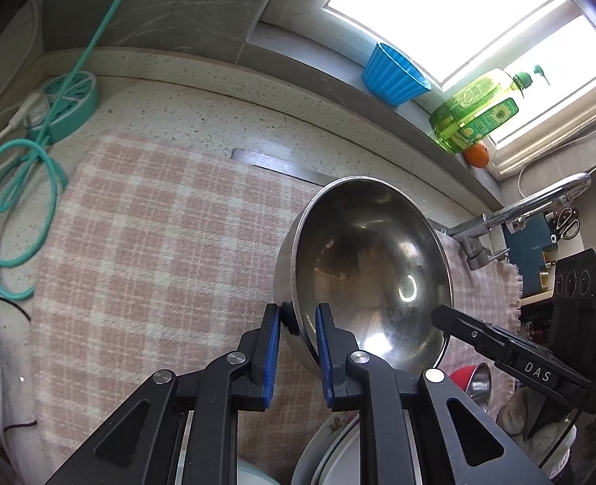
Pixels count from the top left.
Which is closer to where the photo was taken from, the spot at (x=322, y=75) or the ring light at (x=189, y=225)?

not in this picture

